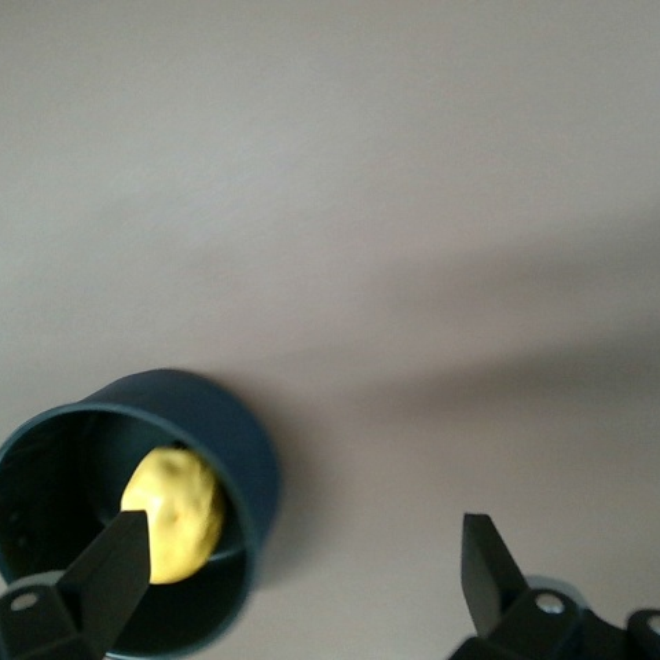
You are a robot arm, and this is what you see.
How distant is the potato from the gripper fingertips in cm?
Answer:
approx 20.2 centimeters
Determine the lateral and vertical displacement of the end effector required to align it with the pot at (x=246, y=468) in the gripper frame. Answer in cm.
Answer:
You'd move 4.8 centimeters left and 4.2 centimeters down.
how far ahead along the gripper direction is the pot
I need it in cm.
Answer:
Approximately 15.8 centimeters.
